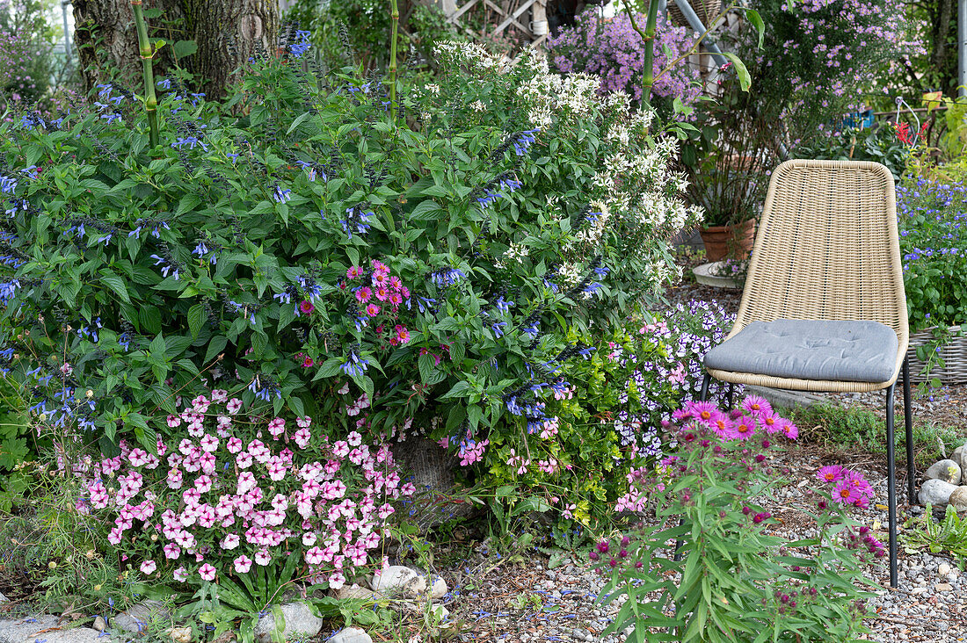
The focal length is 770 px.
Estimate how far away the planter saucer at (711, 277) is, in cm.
487.9
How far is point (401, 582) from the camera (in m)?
1.96
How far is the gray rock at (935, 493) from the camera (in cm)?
249.8
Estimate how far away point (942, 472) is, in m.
2.61
